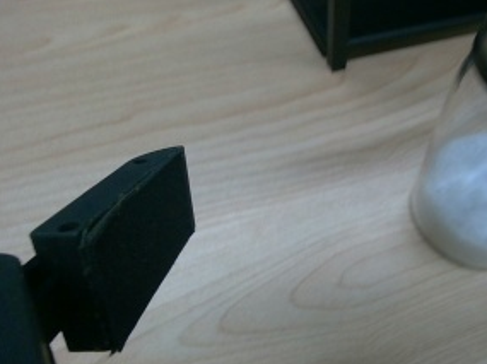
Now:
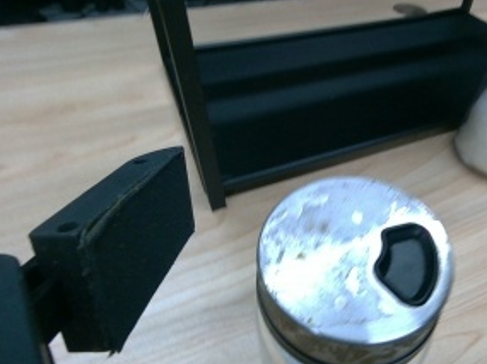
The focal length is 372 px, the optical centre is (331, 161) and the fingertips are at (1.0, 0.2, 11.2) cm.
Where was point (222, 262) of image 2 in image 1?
[350, 115]
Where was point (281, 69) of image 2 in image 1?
out of view
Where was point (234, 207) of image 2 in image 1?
[354, 70]
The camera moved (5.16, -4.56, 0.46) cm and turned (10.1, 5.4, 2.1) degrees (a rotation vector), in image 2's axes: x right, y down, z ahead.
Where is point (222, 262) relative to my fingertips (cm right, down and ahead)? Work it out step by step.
Same point in image 1: (350, 115)
Lens distortion: small
With the camera's turn undone = (350, 115) rotated by (-10.1, -5.4, -2.1) degrees = (314, 181)
Shift in x = 314 - 222 = 92 px
Pixels from centre = 314 - 331 = -17 px
Depth = (focal length × move right - pixels from centre × move ahead) / shift = (372 × 5.16 - (-17) × 0.46) / 92 = (1919.52 - (-7.82)) / 92 = 1927.34 / 92 = 20.9 cm
Right of the camera = (x - centre x) × depth / focal length = (222 - 331) × 20.9 / 372 = -6.1 cm
Down from the camera = (y - centre y) × depth / focal length = (262 - 161) × 20.9 / 372 = 5.7 cm
Offset = (right, down, depth) - fingertips = (-6.1, 5.7, 20.9) - (1.0, 0.2, 11.2) = (-7.1, 5.5, 9.7) cm
If I closed now, would that point be between the fingertips? no
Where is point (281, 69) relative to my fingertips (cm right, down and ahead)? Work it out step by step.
Same point in image 1: out of view, so can't triangulate
Depth ≈ 34.5 cm
Right of the camera = (x - centre x) × depth / focal length = (281 - 331) × 34.5 / 372 = -4.6 cm
Down from the camera = (y - centre y) × depth / focal length = (69 - 161) × 34.5 / 372 = -8.5 cm
Offset = (right, down, depth) - fingertips = (-4.6, -8.5, 34.5) - (1.0, 0.2, 11.2) = (-5.6, -8.7, 23.3) cm
If I closed now, would that point be between the fingertips? no
